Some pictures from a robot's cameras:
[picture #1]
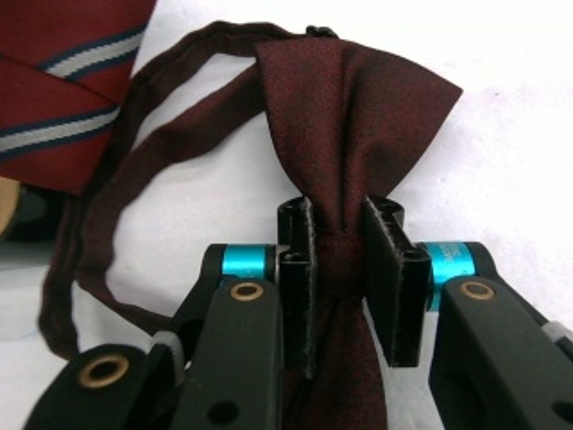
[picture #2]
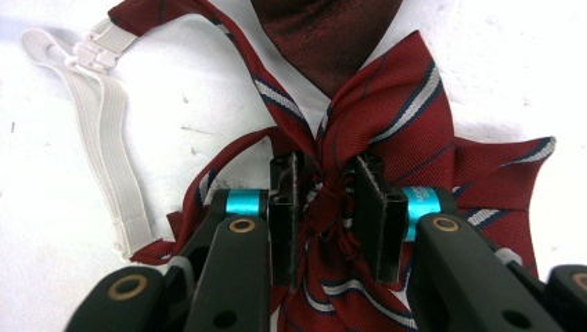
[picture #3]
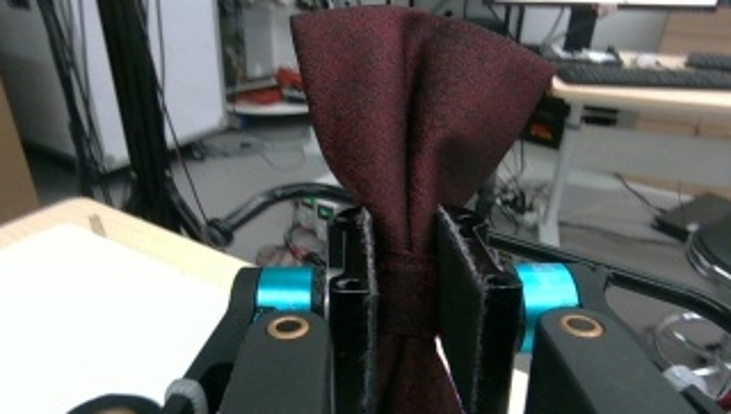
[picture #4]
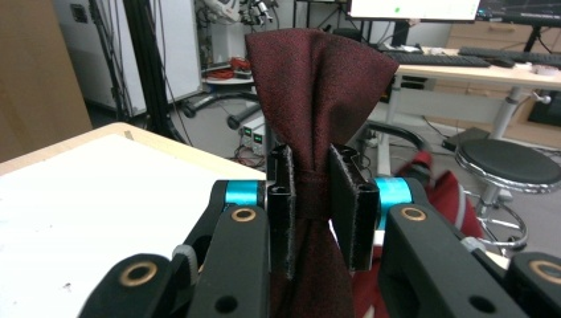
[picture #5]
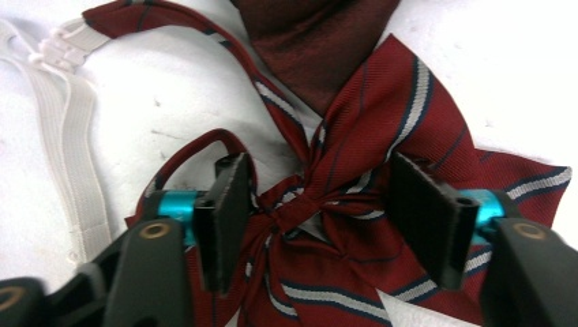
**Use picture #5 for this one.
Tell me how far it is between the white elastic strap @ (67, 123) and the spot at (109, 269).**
approx 3.4 inches

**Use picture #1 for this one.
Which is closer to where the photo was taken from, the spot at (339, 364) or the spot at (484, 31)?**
The spot at (339, 364) is nearer the lens.

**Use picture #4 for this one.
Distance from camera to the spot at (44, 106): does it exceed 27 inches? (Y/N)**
Y

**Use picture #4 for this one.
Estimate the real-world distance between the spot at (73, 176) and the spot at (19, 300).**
It comes to 9.1 inches.

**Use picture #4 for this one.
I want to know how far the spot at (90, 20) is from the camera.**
Around 69.4 inches.

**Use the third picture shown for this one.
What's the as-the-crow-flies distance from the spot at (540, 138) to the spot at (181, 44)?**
Best guess: 73.1 inches.

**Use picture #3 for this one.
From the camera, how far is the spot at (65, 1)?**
About 48.4 inches.

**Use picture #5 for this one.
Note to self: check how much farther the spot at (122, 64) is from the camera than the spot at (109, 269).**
The spot at (122, 64) sits 2.2 inches further back.

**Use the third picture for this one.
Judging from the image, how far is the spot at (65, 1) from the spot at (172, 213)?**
That's roughly 23.3 inches.

